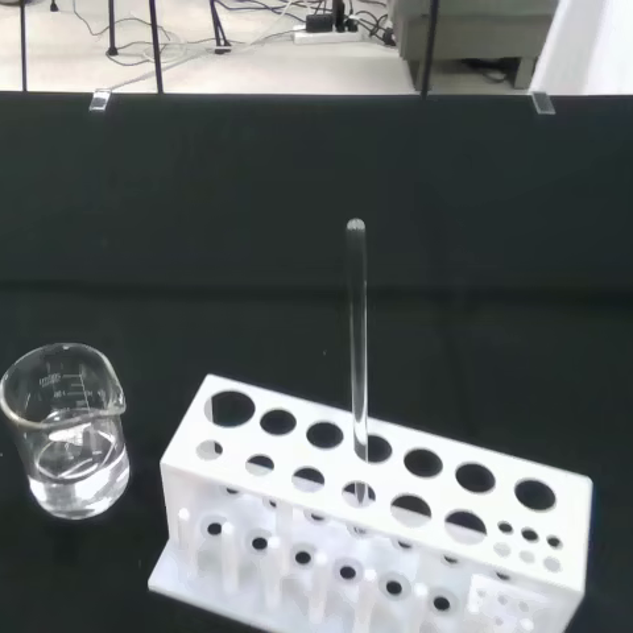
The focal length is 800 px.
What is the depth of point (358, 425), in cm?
43.7
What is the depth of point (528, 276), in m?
0.697
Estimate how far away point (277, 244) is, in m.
0.730
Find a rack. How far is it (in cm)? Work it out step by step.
Location: (371, 522)
Edges: (164, 482), (581, 595)
Size in pixels = sqrt((581 - 164)**2 + (595 - 482)**2) = 432 px
Real size ~ 22.5 cm
Distance = focal length * real size / size in pixels = 800 * 22.5 / 432 = 41.7 cm
